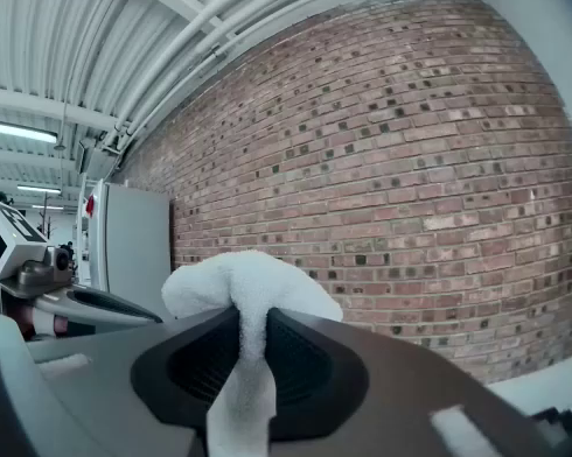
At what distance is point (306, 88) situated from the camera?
800 millimetres

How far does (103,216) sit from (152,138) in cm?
144.7

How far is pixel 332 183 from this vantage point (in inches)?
30.08

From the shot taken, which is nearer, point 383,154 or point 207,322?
point 207,322

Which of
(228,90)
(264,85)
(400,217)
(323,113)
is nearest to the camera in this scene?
(400,217)

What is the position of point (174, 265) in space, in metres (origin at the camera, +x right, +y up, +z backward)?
(-0.934, -0.323, -1.295)

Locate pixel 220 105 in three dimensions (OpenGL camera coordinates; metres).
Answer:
(-0.462, 0.922, -1.082)

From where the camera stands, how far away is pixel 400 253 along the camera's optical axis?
0.645 meters

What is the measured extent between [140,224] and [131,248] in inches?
7.60

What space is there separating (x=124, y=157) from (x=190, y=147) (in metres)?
2.282

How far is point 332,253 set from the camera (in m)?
0.763

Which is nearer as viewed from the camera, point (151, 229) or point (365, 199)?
point (365, 199)

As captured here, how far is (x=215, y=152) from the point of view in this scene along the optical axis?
3.566ft

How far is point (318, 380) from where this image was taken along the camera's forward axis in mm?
61

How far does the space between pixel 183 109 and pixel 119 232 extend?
4.282 feet

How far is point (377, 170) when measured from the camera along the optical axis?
2.236 feet

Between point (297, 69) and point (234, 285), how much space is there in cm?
119.9

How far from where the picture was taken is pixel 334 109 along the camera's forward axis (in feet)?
2.448

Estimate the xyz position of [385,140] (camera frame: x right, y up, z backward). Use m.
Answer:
(0.427, 0.359, -0.660)

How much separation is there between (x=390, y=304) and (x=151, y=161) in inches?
95.42

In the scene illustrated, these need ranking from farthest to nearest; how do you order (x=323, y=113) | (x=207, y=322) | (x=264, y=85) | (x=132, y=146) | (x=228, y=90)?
(x=132, y=146)
(x=228, y=90)
(x=264, y=85)
(x=323, y=113)
(x=207, y=322)

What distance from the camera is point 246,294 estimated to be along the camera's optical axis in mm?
98
